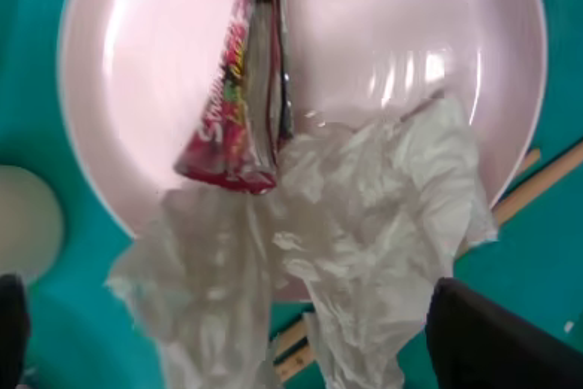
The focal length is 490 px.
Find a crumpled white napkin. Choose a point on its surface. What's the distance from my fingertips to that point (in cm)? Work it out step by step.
Where the fingertips would meet: at (224, 303), depth ≈ 9.5 cm
Crumpled white napkin: at (351, 231), depth ≈ 17.4 cm
Ahead = object depth - fingertip depth = 17.4 - 9.5 = 7.9 cm
Right of the fingertips ≈ 4.5 cm
Down from the fingertips ≈ 0.3 cm
Distance = √(ahead² + right² + down²) = √(7.9² + 4.5² + 0.3²) = 9.1 cm
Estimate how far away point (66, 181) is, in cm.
23.4
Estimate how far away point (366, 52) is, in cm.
19.8
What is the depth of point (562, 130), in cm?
18.2
